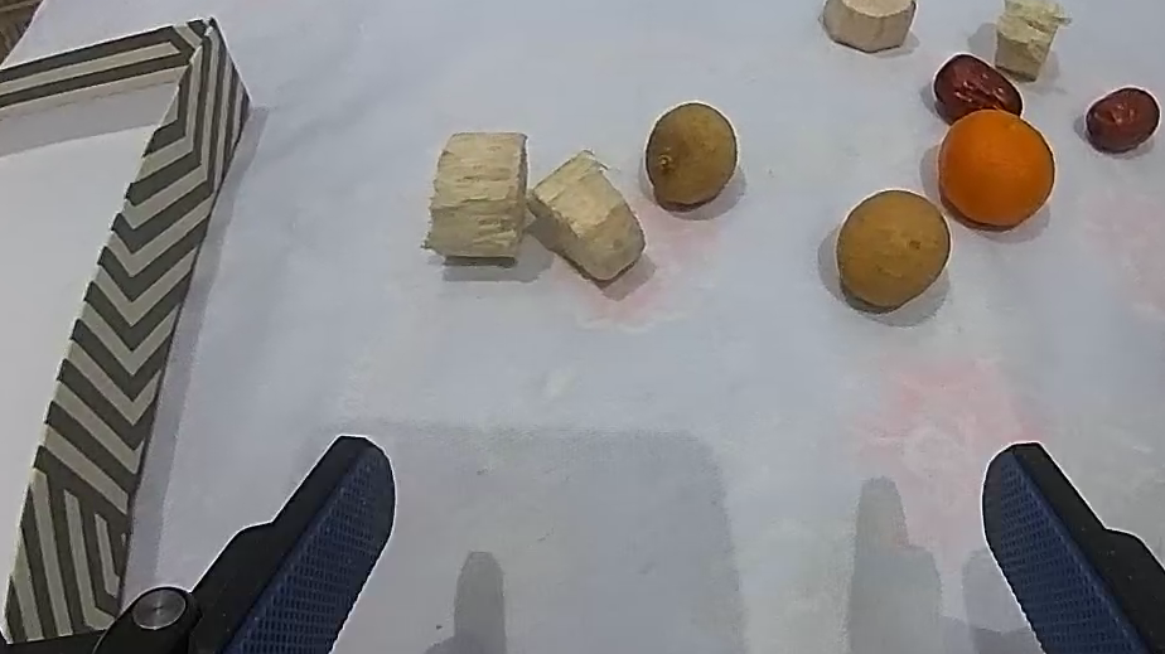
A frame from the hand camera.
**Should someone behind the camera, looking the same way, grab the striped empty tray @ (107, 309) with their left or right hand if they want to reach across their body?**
right

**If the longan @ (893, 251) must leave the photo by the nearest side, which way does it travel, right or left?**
right

